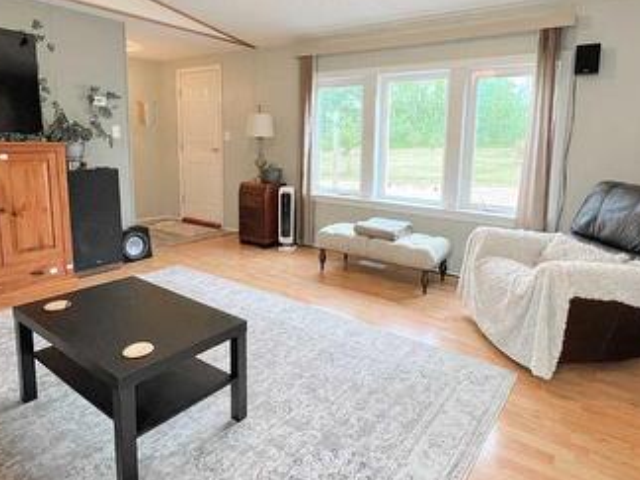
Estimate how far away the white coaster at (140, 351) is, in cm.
151.6
